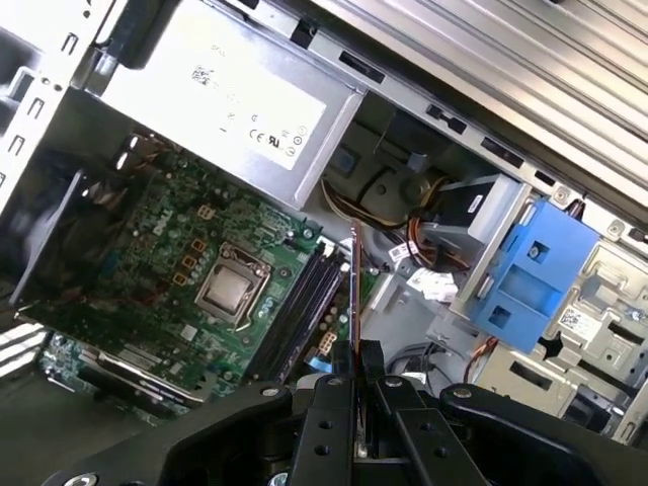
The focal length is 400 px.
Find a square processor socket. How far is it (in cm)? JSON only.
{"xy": [233, 286], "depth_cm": 37.3}
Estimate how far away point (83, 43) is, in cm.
20.7
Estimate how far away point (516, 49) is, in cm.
37.8
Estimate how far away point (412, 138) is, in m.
0.232
